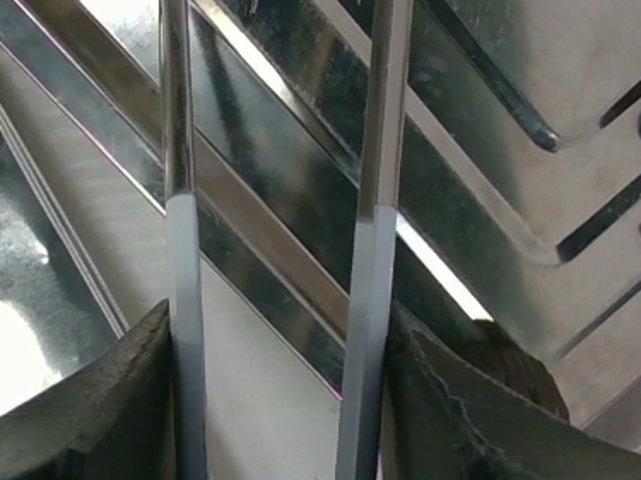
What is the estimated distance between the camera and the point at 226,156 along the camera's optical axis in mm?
188

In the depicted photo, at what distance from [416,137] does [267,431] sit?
91mm

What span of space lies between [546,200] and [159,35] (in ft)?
0.364

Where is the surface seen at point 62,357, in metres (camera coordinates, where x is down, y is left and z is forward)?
(0.031, 0.068, 0.191)

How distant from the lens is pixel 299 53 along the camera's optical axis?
18.6 cm

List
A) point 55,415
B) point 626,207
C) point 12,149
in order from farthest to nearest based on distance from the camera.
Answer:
1. point 626,207
2. point 12,149
3. point 55,415

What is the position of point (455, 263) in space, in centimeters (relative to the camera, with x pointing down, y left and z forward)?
(0.6, -3.6, 20.3)

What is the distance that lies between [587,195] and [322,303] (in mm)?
79

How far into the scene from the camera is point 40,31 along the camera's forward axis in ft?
0.555

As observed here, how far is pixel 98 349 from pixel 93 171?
0.153 ft

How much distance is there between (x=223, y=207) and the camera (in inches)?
7.30

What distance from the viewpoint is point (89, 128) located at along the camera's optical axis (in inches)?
7.02

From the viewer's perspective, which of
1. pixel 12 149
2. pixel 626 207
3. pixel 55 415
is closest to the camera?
pixel 55 415

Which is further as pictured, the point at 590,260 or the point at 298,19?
the point at 590,260

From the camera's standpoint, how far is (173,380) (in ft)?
0.369

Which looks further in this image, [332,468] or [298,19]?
[332,468]

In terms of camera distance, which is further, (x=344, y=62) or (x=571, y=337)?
(x=571, y=337)

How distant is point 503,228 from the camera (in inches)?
8.01

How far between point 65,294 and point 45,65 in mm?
58

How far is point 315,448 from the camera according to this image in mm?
210

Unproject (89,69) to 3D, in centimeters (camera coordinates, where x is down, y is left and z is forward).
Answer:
(-4.1, 5.5, 17.3)

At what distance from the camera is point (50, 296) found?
18.7 centimetres

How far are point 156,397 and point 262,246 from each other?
0.090m
